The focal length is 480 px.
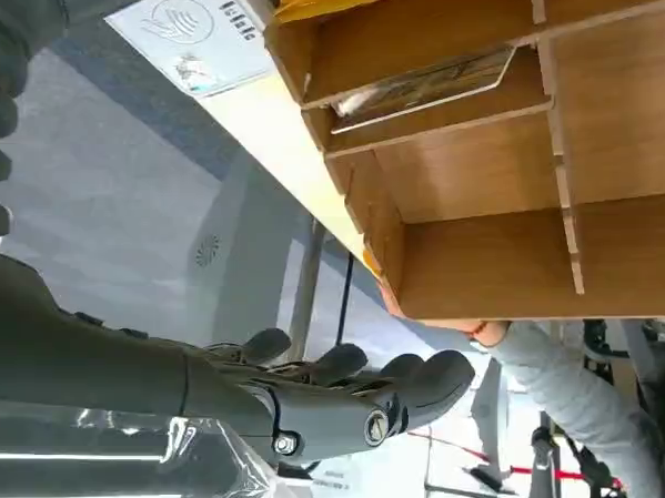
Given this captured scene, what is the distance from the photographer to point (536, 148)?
0.767ft

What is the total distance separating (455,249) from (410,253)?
2.7 cm

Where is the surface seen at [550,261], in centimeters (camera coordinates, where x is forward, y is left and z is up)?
(24.5, -11.1, -0.6)

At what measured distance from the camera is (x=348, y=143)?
217mm

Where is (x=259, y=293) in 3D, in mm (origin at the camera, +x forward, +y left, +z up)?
(1234, 188, -114)

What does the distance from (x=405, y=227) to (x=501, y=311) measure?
0.254ft

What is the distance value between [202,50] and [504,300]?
20.5 cm

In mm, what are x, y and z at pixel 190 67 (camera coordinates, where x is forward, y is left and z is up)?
(266, 79, 101)

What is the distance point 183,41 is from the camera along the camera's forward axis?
0.249 metres

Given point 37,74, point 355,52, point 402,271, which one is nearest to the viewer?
point 355,52

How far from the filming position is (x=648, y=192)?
232 millimetres

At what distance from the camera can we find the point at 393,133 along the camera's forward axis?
20.5 centimetres

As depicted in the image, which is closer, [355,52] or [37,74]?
[355,52]

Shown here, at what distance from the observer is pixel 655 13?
18.1cm

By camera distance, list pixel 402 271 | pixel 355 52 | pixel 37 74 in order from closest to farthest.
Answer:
1. pixel 355 52
2. pixel 402 271
3. pixel 37 74

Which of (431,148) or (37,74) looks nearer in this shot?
(431,148)

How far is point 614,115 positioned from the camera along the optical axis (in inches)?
8.33

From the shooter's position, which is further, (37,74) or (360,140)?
(37,74)

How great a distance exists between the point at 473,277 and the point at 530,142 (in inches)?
2.98

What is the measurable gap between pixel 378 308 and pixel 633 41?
2.979 meters

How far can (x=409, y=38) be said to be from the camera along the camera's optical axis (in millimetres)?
188

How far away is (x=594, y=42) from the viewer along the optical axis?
7.62 inches
